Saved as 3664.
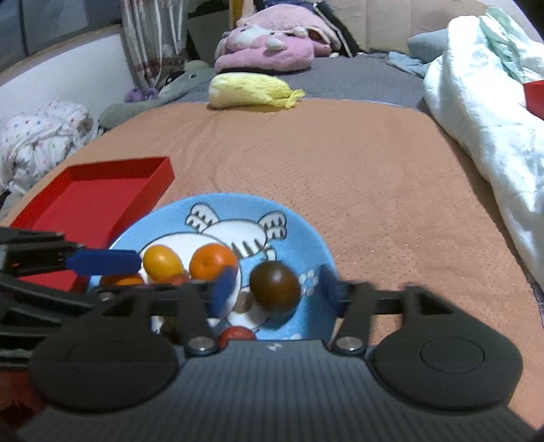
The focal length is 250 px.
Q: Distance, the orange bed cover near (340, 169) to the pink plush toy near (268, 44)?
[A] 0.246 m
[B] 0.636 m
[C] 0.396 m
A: B
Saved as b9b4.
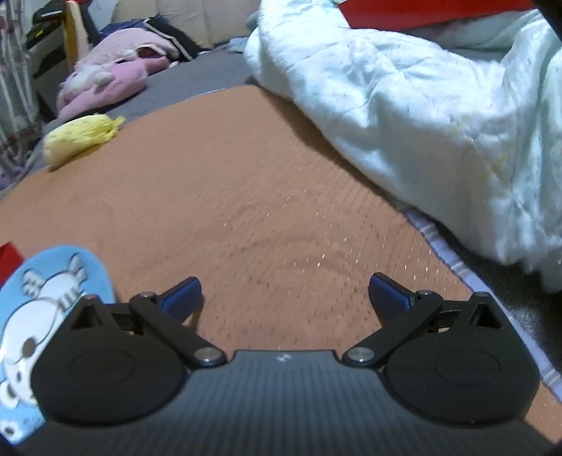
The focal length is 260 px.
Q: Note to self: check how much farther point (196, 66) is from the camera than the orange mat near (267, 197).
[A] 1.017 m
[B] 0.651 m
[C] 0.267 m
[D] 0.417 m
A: B
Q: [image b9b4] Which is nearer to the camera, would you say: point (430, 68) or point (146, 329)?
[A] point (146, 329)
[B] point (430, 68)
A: A
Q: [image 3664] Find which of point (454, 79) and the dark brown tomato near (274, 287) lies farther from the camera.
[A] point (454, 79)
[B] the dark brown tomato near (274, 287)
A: A
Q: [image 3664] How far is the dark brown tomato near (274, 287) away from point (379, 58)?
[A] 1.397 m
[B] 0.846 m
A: A
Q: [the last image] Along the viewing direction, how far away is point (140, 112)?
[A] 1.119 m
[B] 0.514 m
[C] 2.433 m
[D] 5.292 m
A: B
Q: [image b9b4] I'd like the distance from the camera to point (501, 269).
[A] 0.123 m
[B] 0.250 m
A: A
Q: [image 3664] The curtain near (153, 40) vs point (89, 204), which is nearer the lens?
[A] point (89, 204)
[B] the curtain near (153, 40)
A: A
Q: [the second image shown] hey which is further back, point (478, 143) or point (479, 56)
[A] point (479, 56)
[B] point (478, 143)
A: A
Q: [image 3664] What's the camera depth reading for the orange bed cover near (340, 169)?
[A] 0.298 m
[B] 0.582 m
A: A
